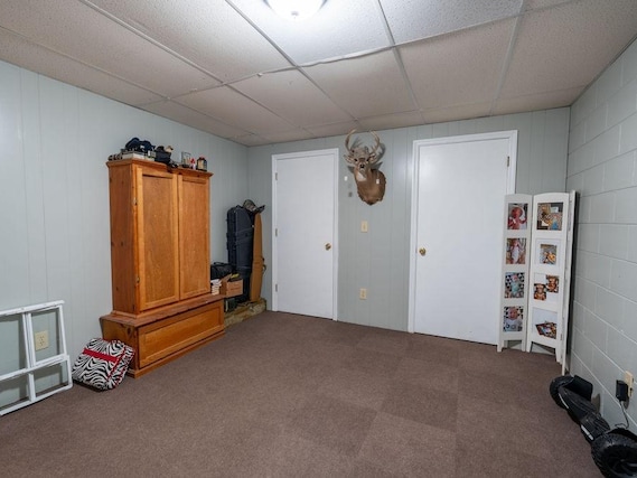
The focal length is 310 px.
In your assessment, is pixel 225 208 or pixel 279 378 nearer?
pixel 279 378

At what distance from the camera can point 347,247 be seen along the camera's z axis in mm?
3818

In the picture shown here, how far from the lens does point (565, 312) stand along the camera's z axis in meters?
2.66

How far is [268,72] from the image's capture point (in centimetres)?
212

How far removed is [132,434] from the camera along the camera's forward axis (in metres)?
1.77

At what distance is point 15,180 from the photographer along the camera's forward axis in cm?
200

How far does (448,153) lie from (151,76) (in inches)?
111

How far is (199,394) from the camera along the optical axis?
2.20 m

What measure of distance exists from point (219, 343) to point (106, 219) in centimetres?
158

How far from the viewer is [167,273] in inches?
108

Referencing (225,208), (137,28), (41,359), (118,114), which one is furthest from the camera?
(225,208)

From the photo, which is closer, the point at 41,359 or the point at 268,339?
the point at 41,359

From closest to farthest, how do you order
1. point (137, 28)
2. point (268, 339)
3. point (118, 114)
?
point (137, 28)
point (118, 114)
point (268, 339)

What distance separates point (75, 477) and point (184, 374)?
103 centimetres

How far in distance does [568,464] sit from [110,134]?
3838 millimetres

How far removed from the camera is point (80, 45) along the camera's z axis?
174 centimetres

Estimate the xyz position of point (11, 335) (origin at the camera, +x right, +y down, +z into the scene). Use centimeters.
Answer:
(-212, 67, 203)

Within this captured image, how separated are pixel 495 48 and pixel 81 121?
2971mm

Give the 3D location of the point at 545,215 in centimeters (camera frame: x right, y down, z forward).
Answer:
(203, -21, 286)

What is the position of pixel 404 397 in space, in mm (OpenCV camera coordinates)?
(613, 1142, 2243)

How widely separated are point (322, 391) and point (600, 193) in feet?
7.91

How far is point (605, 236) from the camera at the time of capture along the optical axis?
2.14 m

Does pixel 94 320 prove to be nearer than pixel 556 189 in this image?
Yes
